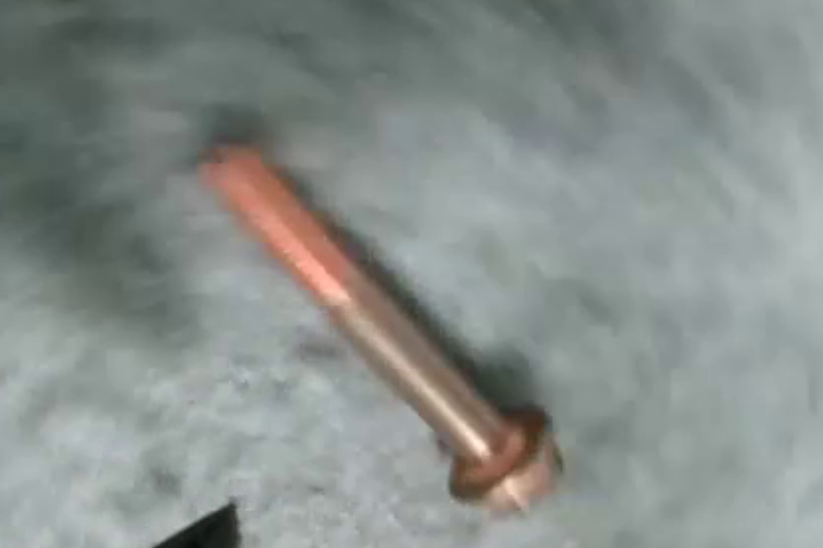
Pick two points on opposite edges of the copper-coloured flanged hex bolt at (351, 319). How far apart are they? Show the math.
True size ≈ 6.7 cm
Edge pixels: (233, 211), (541, 493)
Apparent size = √((541 − 233)² + (493 − 211)²) = 418 px
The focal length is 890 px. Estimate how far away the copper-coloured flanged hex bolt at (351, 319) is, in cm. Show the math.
Depth = focal length × true size ÷ apparent size = 890 × 6.7 ÷ 418 = 14.3 cm
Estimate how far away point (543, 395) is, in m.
0.15
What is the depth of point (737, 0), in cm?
14.0
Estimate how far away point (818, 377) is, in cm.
16.1
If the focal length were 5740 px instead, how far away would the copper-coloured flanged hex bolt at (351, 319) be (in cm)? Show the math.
Depth = focal length × true size ÷ apparent size = 5740 × 6.7 ÷ 418 = 92.0 cm
